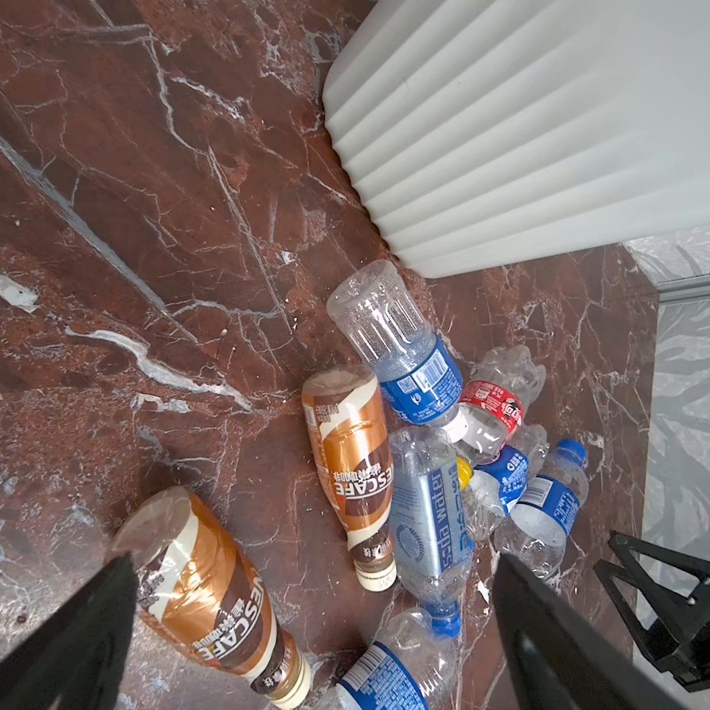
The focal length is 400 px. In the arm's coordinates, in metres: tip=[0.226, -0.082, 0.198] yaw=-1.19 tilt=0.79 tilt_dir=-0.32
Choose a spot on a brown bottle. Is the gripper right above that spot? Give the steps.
Brown bottle: at (207, 590)
Spot straight below the gripper: (142, 470)
Error right in the image ≈ 0.022 m
Error up in the image ≈ -0.052 m
Image right, in the arm's axes = (cos(yaw), sin(yaw)) = (cos(-1.19), sin(-1.19)) = (0.372, -0.928)
Image up, in the arm's axes = (-sin(yaw), cos(yaw)) = (0.928, 0.372)
Move = error right × image right + error up × image up = 0.022 × (0.372, -0.928) + (-0.052) × (0.928, 0.372) = (-0.040, -0.040) m
Goal = tip + move = (0.226, -0.082) + (-0.040, -0.040) = (0.186, -0.122) m
Length of the move = √((-0.040)² + (-0.040)²) = 0.057 m
Lined up (within 0.02 m)? 0.057 ≥ 0.02, so no
